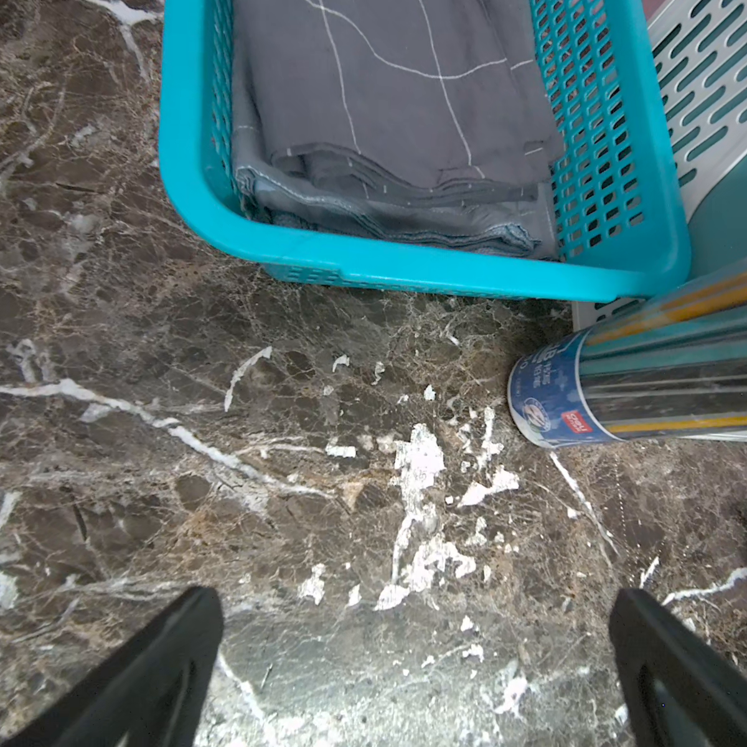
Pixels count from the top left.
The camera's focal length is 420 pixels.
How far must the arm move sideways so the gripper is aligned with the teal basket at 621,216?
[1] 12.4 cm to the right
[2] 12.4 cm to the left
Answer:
1
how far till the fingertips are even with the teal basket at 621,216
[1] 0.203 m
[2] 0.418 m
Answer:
1
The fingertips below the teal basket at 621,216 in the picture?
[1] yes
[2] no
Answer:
1
